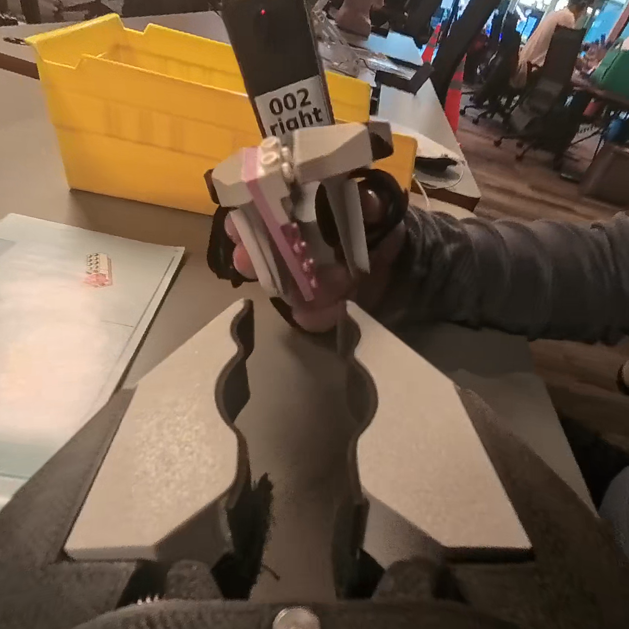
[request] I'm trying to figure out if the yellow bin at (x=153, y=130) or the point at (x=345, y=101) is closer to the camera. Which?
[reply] yellow bin at (x=153, y=130)
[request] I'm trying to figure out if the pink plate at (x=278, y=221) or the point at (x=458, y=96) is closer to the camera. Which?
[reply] pink plate at (x=278, y=221)
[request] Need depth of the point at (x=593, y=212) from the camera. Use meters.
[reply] 3.37
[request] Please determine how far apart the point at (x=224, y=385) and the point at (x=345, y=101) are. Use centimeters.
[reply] 50
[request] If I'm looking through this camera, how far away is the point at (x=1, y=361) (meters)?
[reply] 0.20
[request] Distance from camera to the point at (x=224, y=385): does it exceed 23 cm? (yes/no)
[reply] no
